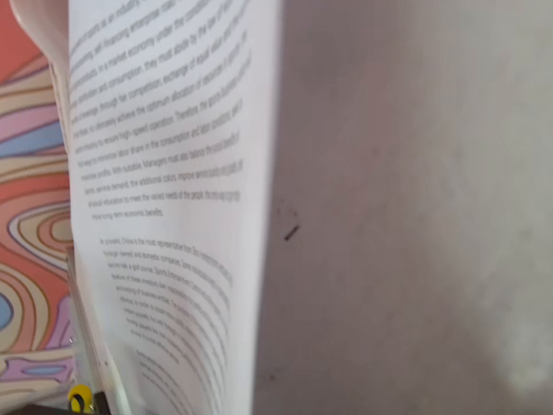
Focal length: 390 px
Point 122,11 has a depth from the camera of 120mm.
From point 122,11 to point 31,141 it is 376mm.
The estimated distance from point 137,85 to point 30,242 is 452mm.
Between point 57,371 and point 544,126, the one lying at greater depth is point 57,371.
The camera depth at point 31,141 is 415mm.
For point 137,85 versus point 15,226, closer to the camera is point 137,85.
Measured in 3D, the distance from point 15,226 to point 544,126 is 540mm.
